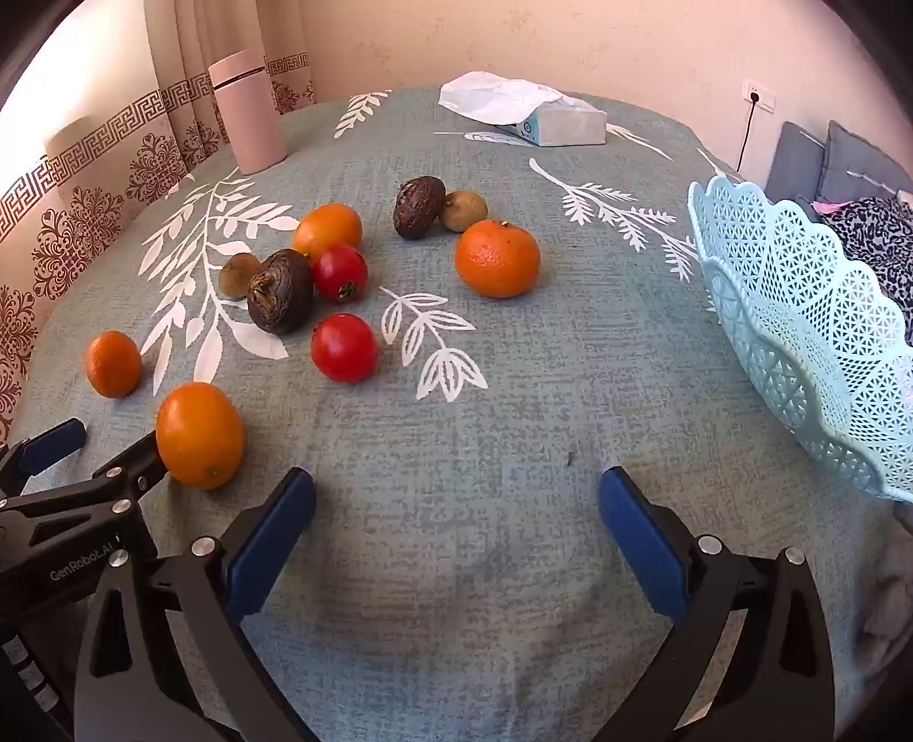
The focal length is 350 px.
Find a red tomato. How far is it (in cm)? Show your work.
Location: (343, 346)
Opposite edges: (344, 313), (344, 382)
Size in the image = 382 - 313 = 69 px
True size ≈ 2.7 cm
Depth = focal length * true size / size in the image = 350 * 2.7 / 69 = 13.7 cm
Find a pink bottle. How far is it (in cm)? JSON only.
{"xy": [242, 112], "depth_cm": 25.6}
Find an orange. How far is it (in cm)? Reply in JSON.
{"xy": [198, 423], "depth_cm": 9.6}
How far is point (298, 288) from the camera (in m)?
0.15
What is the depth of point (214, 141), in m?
0.42
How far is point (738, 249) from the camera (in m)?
0.16
